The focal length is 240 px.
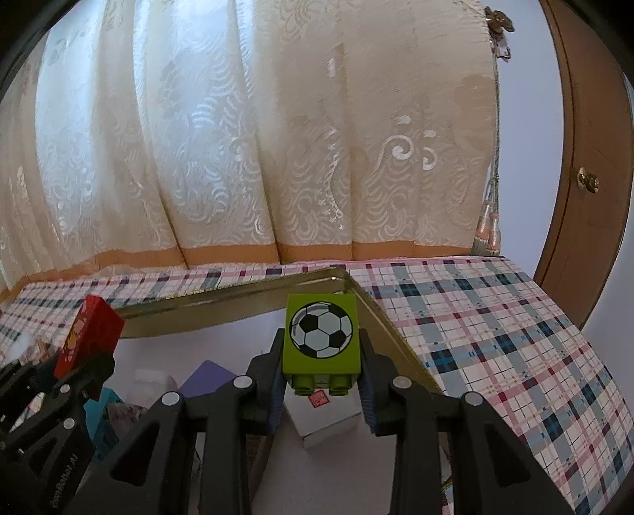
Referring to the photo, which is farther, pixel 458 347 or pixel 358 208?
pixel 358 208

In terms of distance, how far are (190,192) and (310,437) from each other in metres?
0.296

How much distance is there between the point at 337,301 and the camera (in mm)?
108

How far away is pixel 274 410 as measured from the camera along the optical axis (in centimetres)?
7.3

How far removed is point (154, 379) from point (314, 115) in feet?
0.967

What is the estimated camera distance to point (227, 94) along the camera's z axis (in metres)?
0.198

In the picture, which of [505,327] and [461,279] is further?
[461,279]

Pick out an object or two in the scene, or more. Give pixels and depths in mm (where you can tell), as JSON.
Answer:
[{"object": "green brick", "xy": [322, 332], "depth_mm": 99}, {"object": "wooden door", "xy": [586, 197]}]

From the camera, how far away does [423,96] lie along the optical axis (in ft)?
0.673

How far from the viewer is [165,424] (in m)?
0.050

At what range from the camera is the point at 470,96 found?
20.0cm

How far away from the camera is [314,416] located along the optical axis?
0.412ft

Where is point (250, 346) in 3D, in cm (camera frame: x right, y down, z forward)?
(-6.1, 6.5, 20.2)

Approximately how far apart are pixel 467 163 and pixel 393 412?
32.0 cm

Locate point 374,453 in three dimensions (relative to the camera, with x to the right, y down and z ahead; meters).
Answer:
(0.035, 0.116, 0.122)

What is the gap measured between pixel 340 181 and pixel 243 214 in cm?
12.8

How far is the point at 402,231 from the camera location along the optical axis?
1.037ft

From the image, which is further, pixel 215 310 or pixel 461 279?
pixel 461 279
